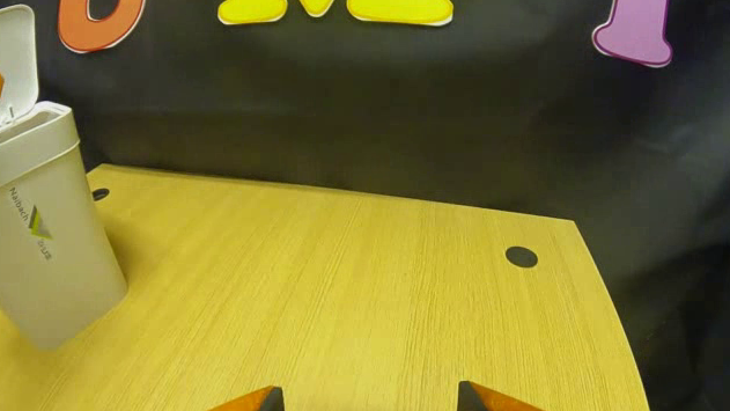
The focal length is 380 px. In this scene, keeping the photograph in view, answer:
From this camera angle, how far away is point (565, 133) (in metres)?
0.51

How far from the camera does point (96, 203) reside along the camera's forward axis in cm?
62.6

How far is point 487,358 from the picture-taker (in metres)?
0.37

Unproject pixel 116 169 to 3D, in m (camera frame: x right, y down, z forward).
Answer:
(-0.610, -0.111, 0.757)

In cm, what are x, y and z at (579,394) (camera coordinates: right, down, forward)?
(24.1, 23.6, 31.3)

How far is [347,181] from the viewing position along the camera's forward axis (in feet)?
2.13

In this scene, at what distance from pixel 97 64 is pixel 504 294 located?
876 millimetres

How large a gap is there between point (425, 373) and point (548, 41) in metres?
0.51

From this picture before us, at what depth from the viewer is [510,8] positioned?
0.41 metres

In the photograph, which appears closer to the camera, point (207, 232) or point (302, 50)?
point (302, 50)

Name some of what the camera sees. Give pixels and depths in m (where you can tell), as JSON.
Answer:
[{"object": "bin", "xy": [19, 247]}, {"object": "wooden table", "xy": [326, 300], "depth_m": 0.447}]

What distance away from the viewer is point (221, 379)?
0.33 m

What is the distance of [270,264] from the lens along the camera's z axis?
0.50 metres

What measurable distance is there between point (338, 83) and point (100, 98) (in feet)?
1.72

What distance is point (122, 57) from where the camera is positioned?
0.54 meters

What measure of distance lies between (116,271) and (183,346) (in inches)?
6.15

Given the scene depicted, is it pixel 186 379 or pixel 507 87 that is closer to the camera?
pixel 186 379

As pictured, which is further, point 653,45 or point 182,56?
point 182,56
